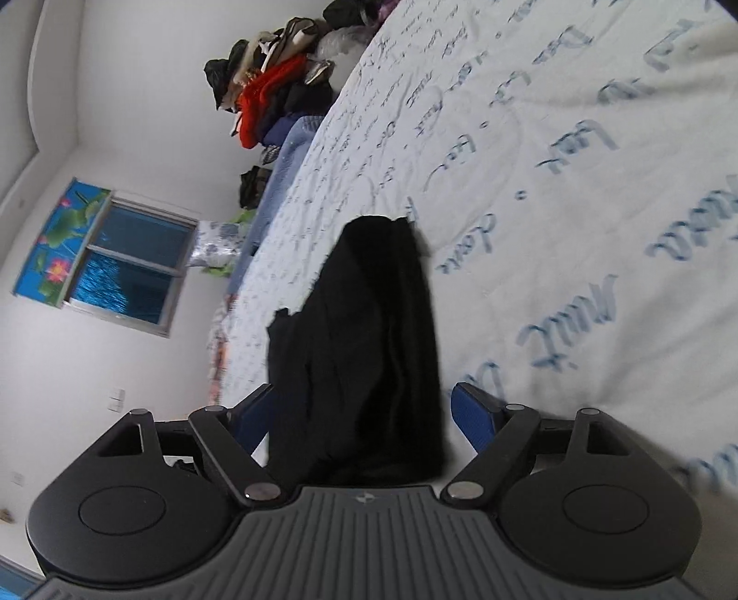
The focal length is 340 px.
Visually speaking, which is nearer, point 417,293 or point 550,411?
point 550,411

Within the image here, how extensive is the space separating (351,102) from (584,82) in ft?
1.430

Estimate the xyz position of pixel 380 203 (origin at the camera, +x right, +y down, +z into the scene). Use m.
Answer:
(0.010, -0.081, 0.253)

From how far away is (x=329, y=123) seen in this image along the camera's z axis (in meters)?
0.543

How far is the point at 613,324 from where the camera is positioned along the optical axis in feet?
0.261

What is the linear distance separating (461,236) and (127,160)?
359.2cm

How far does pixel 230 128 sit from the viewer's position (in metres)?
2.392

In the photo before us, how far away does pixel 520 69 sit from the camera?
0.132m

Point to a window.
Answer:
(129, 273)

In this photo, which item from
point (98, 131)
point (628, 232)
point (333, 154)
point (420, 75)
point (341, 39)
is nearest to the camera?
point (628, 232)

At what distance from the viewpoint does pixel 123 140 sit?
7.526 feet

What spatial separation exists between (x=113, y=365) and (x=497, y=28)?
271.4 cm

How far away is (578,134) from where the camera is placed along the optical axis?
98 millimetres

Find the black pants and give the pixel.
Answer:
(365, 360)

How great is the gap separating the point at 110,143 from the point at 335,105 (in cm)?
316.6

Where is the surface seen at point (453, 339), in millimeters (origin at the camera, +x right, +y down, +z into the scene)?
(38, 12, 146)

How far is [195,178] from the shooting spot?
280.9 cm

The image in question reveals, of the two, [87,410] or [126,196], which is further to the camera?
[126,196]

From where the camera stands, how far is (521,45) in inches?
5.17
